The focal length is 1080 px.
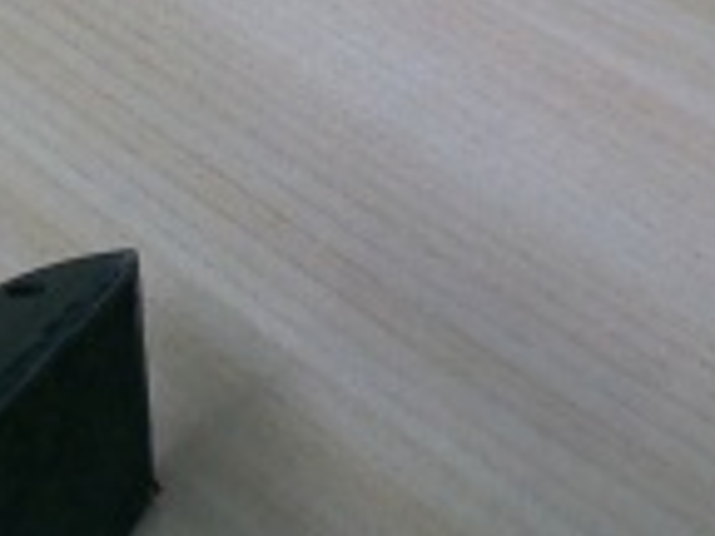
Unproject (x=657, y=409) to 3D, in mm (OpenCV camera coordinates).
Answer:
(29, 14, 102)

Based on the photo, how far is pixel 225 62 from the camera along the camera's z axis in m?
0.126

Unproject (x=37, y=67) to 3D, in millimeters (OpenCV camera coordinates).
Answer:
(-36, -23, 128)

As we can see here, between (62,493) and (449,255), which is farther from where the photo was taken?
(449,255)

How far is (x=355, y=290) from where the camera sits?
0.111m

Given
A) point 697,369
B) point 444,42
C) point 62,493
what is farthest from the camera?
point 444,42

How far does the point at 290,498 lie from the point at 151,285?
0.027m

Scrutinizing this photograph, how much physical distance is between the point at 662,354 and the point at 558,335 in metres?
0.010

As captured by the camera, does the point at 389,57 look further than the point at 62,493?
Yes

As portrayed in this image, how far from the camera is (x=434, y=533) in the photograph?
0.324ft

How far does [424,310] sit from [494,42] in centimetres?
3.5

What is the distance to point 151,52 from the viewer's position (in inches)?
5.02

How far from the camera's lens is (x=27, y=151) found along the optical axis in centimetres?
12.3

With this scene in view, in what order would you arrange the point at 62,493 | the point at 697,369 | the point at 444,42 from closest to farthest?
1. the point at 62,493
2. the point at 697,369
3. the point at 444,42

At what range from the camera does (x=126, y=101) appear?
125 mm

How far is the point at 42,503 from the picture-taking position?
0.073 meters

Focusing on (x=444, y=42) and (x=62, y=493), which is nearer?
(x=62, y=493)

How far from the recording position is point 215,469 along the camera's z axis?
0.104 meters

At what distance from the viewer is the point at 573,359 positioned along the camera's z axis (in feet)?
0.344

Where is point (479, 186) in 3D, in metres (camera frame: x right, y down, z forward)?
(0.013, -0.009, 0.115)

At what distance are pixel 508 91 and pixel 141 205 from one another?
42 mm
